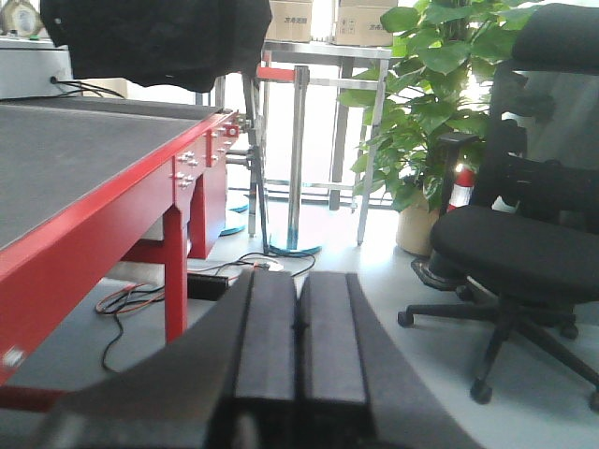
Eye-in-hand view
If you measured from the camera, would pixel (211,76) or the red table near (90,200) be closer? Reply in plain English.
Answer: Looking at pixel (211,76) and the red table near (90,200), what sits nearer the lens is the red table near (90,200).
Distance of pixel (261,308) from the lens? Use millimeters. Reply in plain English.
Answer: From where the picture was taken, pixel (261,308) is about 96 mm away.
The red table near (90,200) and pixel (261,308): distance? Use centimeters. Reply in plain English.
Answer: Straight-line distance, the red table near (90,200) to pixel (261,308): 53.9 cm.
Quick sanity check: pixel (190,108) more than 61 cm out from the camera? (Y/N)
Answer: Y
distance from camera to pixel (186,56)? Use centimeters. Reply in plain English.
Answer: The distance between the lens and pixel (186,56) is 112.2 cm.
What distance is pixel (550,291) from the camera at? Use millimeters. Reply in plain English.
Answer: From the viewpoint of this photo, pixel (550,291) is 1167 mm away.
